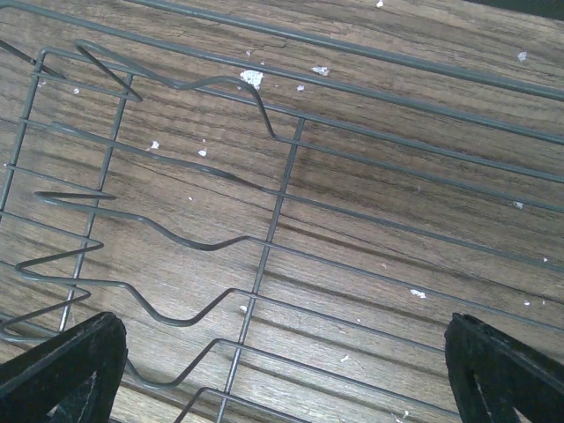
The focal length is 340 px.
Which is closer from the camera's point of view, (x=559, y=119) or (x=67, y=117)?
(x=559, y=119)

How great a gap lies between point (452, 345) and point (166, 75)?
0.716ft

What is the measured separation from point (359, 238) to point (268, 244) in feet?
0.184

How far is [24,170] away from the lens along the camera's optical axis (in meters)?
0.221

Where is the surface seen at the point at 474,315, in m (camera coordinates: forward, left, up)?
(0.200, -0.114, -0.061)

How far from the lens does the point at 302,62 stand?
0.213 meters

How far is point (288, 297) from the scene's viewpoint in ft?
0.700

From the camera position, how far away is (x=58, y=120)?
0.763ft

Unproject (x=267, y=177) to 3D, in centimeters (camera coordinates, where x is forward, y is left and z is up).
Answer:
(21.5, 0.8, 2.1)

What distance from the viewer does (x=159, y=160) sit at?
223mm

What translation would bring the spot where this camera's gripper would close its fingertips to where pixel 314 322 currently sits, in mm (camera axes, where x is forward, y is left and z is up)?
(116, -19, -34)

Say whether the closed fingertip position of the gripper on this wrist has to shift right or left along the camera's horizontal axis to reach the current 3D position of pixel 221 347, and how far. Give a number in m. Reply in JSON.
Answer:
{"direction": "left", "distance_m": 0.039}

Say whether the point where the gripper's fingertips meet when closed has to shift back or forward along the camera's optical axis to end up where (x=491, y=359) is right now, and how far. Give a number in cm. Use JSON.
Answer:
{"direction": "back", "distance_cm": 2.2}

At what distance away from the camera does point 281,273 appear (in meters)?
0.214

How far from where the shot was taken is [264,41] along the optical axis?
216 millimetres

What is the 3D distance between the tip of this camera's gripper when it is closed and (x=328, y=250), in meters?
0.119

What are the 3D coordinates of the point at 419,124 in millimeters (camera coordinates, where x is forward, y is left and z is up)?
(205, -83, 52)

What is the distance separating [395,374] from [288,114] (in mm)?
170

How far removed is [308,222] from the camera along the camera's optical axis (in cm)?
21.2

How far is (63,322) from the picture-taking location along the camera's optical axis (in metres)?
0.230

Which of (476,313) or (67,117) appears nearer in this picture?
(476,313)

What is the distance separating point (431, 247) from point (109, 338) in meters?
0.178

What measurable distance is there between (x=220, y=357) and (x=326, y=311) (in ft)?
0.242

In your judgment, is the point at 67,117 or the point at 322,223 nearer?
the point at 322,223

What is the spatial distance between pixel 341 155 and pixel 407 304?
3.85 inches
